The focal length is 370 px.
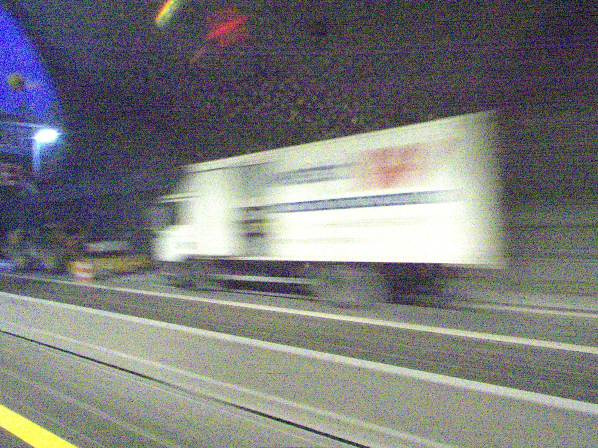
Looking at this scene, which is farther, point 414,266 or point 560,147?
point 560,147

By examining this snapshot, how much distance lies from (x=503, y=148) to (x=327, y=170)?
441 cm

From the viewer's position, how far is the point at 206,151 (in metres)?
12.7

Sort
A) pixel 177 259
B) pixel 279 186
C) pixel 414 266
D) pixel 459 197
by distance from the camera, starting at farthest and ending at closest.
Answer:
pixel 177 259 > pixel 279 186 > pixel 414 266 > pixel 459 197

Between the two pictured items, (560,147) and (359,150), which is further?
(560,147)

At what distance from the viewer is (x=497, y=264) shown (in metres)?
8.55

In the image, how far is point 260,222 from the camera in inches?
312

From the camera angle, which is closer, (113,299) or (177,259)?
(113,299)

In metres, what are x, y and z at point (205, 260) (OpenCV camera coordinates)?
(-2.38, 0.89, 9.25)

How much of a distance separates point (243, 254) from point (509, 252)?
6101 mm

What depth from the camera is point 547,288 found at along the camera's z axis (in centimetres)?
794

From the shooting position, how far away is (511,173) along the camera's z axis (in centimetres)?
853

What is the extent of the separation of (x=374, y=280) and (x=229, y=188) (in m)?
3.88

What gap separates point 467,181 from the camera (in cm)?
571

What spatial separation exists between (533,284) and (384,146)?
4818 millimetres

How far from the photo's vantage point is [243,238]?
26.8ft

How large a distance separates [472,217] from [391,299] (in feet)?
9.55

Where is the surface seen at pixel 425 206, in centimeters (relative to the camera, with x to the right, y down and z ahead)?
(209, -28, 608)

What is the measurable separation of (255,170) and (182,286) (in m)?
4.21

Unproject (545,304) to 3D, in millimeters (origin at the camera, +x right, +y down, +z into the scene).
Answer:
(4676, 1482, 6998)

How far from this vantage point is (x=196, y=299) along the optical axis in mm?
8027

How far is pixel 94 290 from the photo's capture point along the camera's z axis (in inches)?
374

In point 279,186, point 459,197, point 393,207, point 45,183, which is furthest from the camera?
point 45,183
